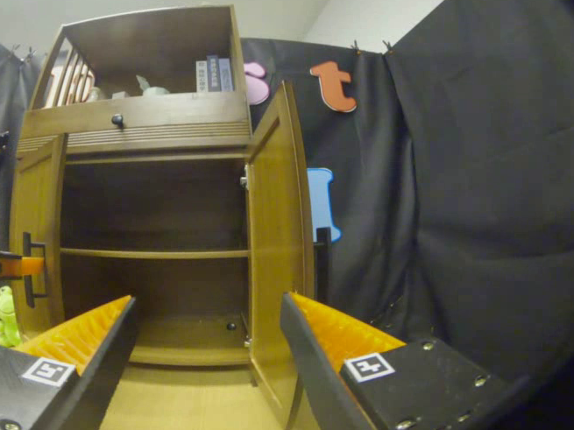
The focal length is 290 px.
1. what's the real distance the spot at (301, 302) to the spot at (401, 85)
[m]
roughly 1.262 m
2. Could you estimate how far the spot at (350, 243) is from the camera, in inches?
roughly 38.8 in
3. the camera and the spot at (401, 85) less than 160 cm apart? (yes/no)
yes
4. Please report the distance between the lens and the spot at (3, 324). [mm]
roughly 378 mm
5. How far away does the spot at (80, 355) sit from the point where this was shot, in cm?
roughly 7.3 cm
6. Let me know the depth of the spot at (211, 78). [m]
roughly 0.730 m
